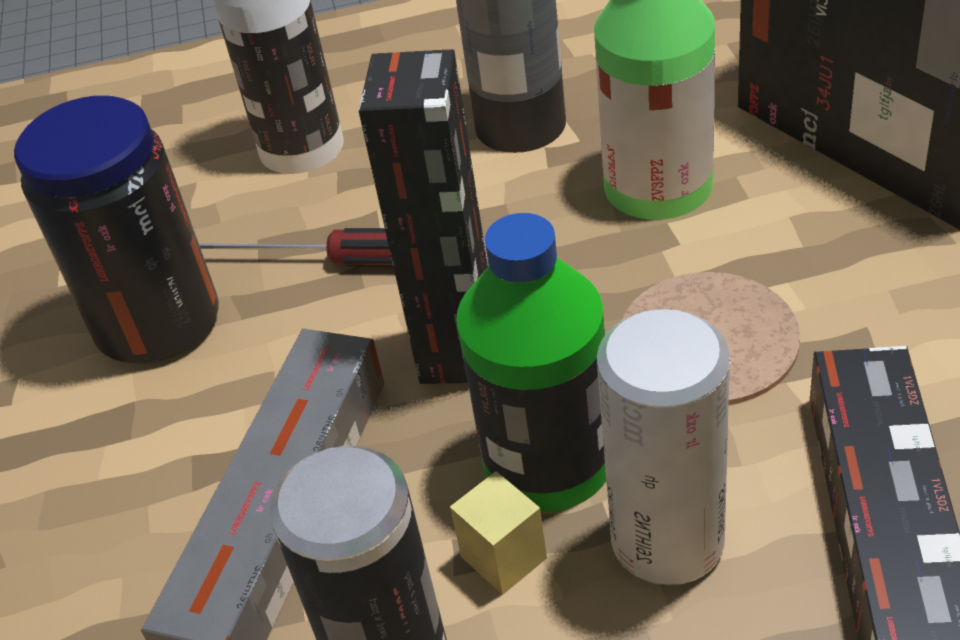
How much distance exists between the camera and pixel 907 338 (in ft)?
2.283

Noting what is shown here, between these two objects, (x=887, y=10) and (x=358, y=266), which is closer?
(x=887, y=10)

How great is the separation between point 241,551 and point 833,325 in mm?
333

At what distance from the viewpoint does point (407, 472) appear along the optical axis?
0.672 metres

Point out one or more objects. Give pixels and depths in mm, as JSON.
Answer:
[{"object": "bottle", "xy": [535, 365], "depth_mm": 570}, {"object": "jar", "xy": [117, 227], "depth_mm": 674}]

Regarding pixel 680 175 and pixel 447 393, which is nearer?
pixel 447 393

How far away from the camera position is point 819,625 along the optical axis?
58.5 centimetres

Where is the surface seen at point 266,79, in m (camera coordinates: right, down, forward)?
(-0.130, -0.146, 0.803)

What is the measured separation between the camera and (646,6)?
2.289 feet

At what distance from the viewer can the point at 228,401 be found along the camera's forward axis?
721 mm

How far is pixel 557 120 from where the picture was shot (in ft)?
2.761

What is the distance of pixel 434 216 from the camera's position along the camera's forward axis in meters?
0.625

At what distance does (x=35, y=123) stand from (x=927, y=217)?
49.5cm

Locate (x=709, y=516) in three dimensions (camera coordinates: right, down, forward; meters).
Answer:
(0.100, 0.086, 0.575)

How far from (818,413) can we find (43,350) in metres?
0.437

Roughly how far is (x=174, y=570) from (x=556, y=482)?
18.1 cm

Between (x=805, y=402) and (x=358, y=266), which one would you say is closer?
(x=805, y=402)

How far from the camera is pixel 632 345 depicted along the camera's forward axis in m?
0.533
